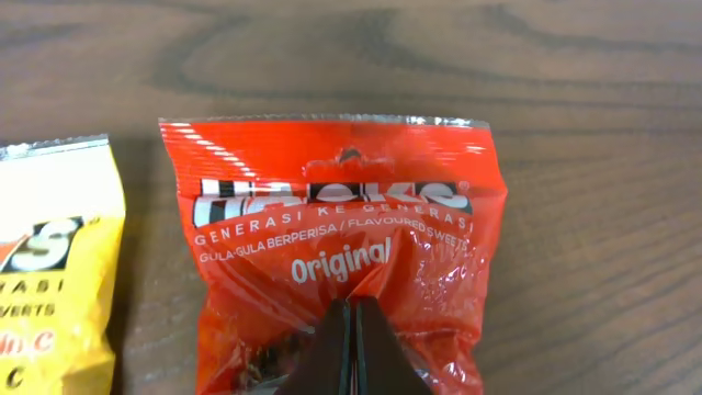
[request] The red pack at (x=341, y=252) — depth in mm?
[reply] 105 mm
[request] I need to know: is pixel (x=613, y=304) nearer the camera than pixel (x=203, y=241) is?
[reply] no
[request] Please tell me the depth of pixel (x=499, y=274) as seen from the camera. Report lengths in mm.
[reply] 142 mm
[request] Not the pixel distance, the real one: how far is the red pack at (x=341, y=252) from pixel (x=613, y=304) in mm?
[reply] 120 mm
[request] From the camera's point of view, is pixel (x=563, y=367) more than 87 mm away?
[reply] yes
